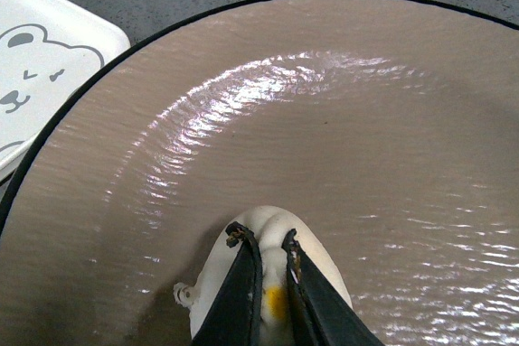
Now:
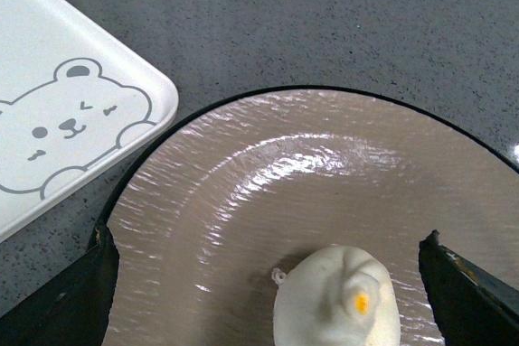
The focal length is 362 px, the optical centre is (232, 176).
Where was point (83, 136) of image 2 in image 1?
[27, 108]
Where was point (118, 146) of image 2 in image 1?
hidden
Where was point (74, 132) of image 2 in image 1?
[17, 104]
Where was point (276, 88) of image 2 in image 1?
[233, 5]
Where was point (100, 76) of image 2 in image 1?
[46, 40]
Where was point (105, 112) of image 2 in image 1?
[51, 78]
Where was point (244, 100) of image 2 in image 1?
[193, 25]
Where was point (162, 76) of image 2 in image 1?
[112, 27]
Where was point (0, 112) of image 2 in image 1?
out of view
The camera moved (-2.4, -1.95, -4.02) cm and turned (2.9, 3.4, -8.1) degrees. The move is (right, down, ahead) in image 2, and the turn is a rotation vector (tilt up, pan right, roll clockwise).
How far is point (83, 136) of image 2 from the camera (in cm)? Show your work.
Same point in image 1: (27, 108)
Lens distortion: small
With the camera's turn undone = (27, 108) rotated by (-2.9, -3.4, 8.1) degrees = (11, 94)
Disparity in x = 11 − 83 = -72 px
Pixels from centre = 11 − 232 = -221 px
Depth = (focal length × move right − pixels from centre × move ahead) / disparity = (362 × (-2.4) − (-221) × (-4.02)) / (-72) = (-868.8 − 888.42) / (-72) = -1757.22 / (-72) = 24.4 cm
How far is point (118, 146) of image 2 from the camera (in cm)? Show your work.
Same point in image 1: hidden, so can't triangulate
Depth ≈ 23.7 cm
